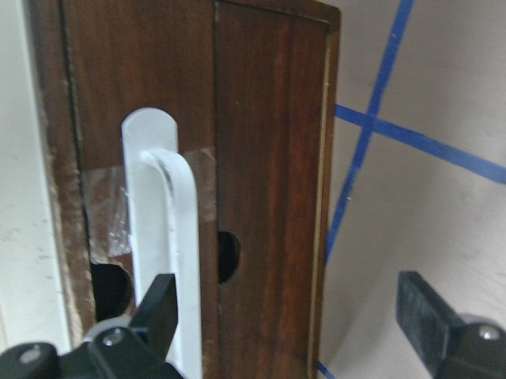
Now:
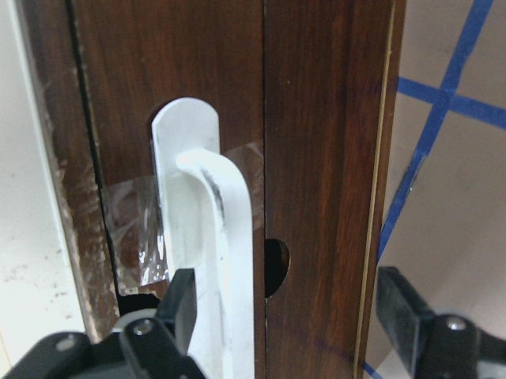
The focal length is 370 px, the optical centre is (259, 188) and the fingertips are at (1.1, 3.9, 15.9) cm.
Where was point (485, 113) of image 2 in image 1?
[400, 134]
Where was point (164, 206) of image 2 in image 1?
[130, 192]
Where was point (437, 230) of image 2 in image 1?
[371, 233]
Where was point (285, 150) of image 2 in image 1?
[235, 157]
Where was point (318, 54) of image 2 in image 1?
[262, 83]
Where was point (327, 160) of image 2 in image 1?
[273, 169]
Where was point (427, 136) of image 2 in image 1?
[358, 153]
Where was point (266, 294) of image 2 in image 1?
[220, 281]
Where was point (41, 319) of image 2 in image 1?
[27, 276]
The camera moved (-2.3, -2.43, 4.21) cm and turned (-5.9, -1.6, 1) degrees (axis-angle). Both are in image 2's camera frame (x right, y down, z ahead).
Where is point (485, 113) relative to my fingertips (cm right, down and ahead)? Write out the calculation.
Same point in image 1: (400, 134)
Lens distortion: small
Without the rotation = (400, 134) rotated by (5.9, 1.6, -1) degrees = (414, 91)
Shift in x = 414 - 485 = -71 px
Pixels from centre = 414 - 259 = 155 px
Depth = (focal length × move right - pixels from centre × move ahead) / shift = (370 × (-2.3) - 155 × 4.21) / (-71) = (-851 - 652.55) / (-71) = -1503.55 / (-71) = 21.2 cm
Right of the camera = (x - centre x) × depth / focal length = (485 - 259) × 21.2 / 370 = 12.9 cm
Down from the camera = (y - centre y) × depth / focal length = (113 - 188) × 21.2 / 370 = -4.3 cm
Offset = (right, down, depth) - fingertips = (12.9, -4.3, 21.2) - (1.1, 3.9, 15.9) = (11.8, -8.2, 5.3) cm
Between the fingers? no
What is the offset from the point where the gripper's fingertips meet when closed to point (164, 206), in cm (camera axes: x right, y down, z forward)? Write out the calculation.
Same point in image 1: (130, 192)
Lens distortion: small
Without the rotation = (130, 192) rotated by (5.9, 1.6, -1) degrees = (141, 156)
Shift in y = 156 - 206 = -50 px
Pixels from centre = 156 - 188 = -32 px
Depth = (focal length × move down - pixels from centre × move ahead) / shift = (370 × (-2.43) - (-32) × 4.21) / (-50) = (-899.1 - (-134.72)) / (-50) = -764.38 / (-50) = 15.3 cm
Right of the camera = (x - centre x) × depth / focal length = (164 - 259) × 15.3 / 370 = -3.9 cm
Down from the camera = (y - centre y) × depth / focal length = (206 - 188) × 15.3 / 370 = 0.7 cm
Offset = (right, down, depth) - fingertips = (-3.9, 0.7, 15.3) - (1.1, 3.9, 15.9) = (-5.0, -3.2, -0.6) cm
Between the fingers? no
